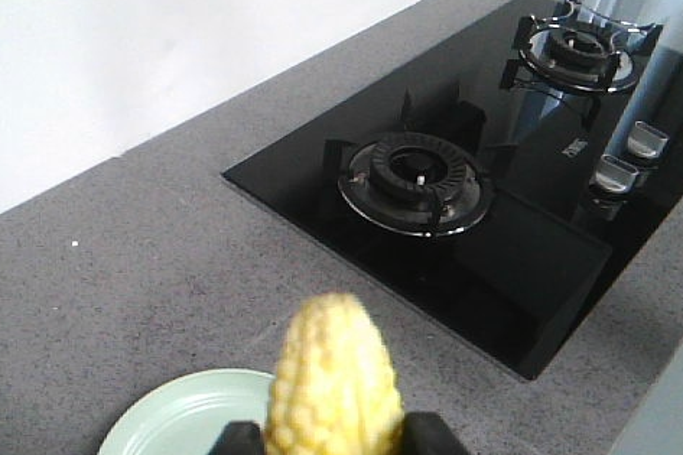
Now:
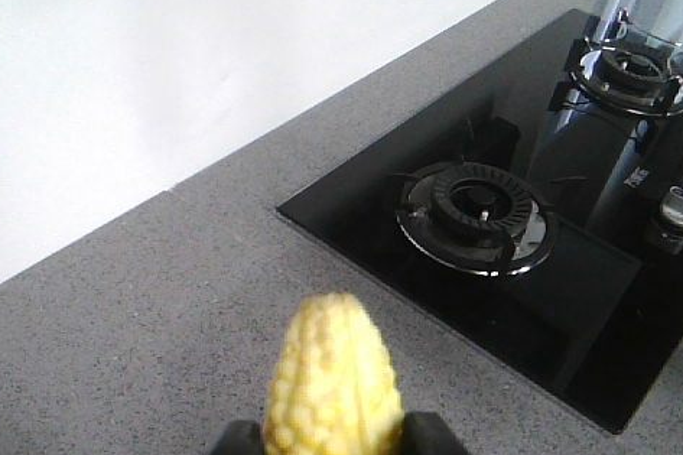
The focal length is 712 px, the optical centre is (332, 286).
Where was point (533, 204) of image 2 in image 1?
[468, 169]
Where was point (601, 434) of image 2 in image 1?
[517, 380]
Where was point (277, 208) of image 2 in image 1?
[223, 174]
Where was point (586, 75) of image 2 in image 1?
[535, 53]
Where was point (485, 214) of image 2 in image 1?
[421, 179]
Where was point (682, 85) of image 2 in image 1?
[624, 61]
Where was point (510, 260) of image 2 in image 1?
[443, 221]
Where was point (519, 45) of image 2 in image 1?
[472, 25]
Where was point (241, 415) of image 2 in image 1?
[173, 360]
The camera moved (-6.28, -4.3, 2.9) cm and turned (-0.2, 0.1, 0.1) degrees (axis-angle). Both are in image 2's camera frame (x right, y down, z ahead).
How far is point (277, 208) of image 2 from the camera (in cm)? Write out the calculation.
In image 1: (223, 174)
Lens distortion: small
With the camera's turn undone = (223, 174) rotated by (0.2, -0.1, -0.1) degrees = (221, 172)
Parallax in x = 221 − 277 = -56 px
Pixels from centre = 221 − 332 = -111 px
Depth = (focal length × move right − pixels from centre × move ahead) ÷ parallax = (712 × (-6.28) − (-111) × 2.9) ÷ (-56) = (-4471.36 − (-321.9)) ÷ (-56) = -4149.46 ÷ (-56) = 74.1 cm
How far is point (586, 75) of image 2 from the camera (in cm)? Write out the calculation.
In image 1: (535, 53)
Lens distortion: small
With the camera's turn undone = (535, 53) rotated by (0.2, -0.1, -0.1) degrees = (533, 50)
Parallax in x = 533 − 586 = -53 px
Pixels from centre = 533 − 332 = 201 px
Depth = (focal length × move right − pixels from centre × move ahead) ÷ parallax = (712 × (-6.28) − 201 × 2.9) ÷ (-53) = (-4471.36 − 582.9) ÷ (-53) = -5054.26 ÷ (-53) = 95.4 cm
